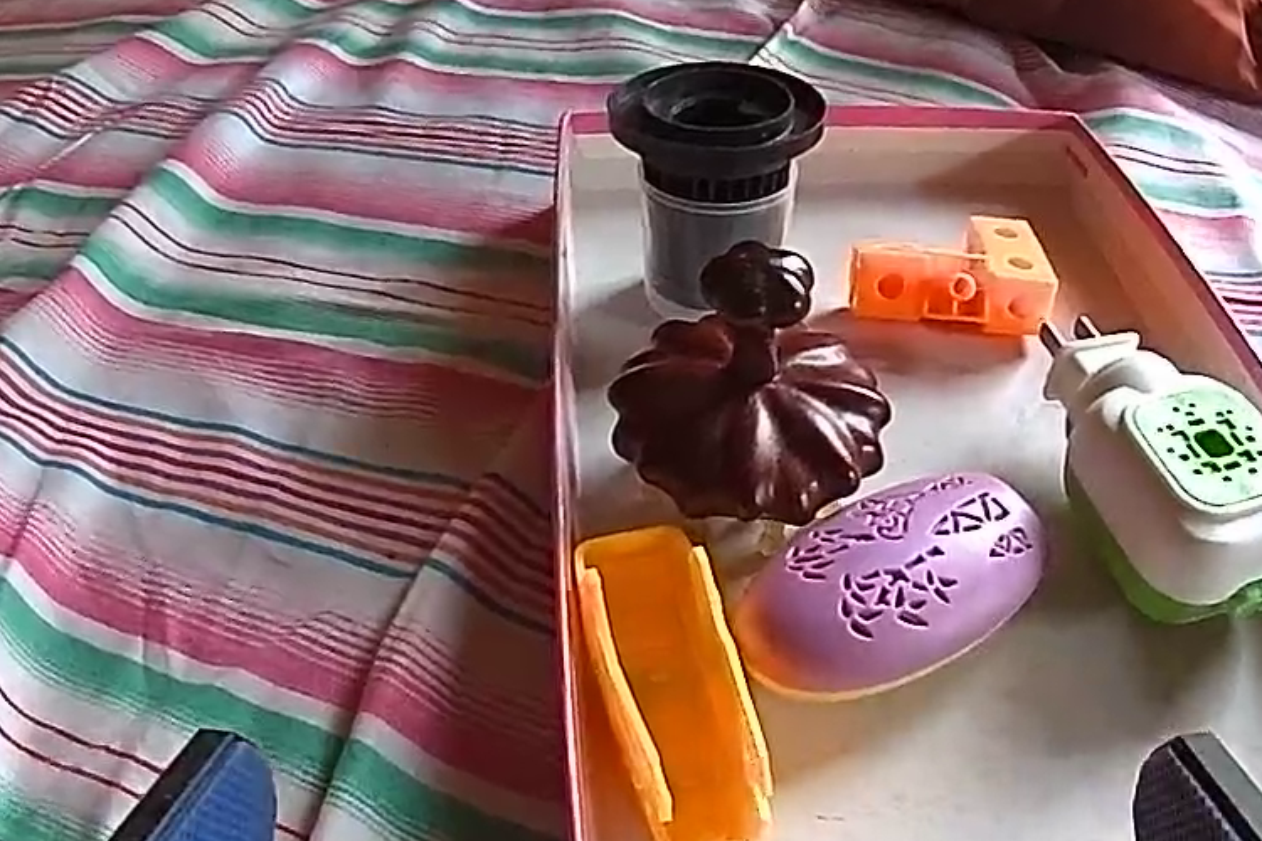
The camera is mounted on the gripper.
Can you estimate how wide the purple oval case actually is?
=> roughly 39 mm
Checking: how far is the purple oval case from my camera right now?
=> roughly 204 mm
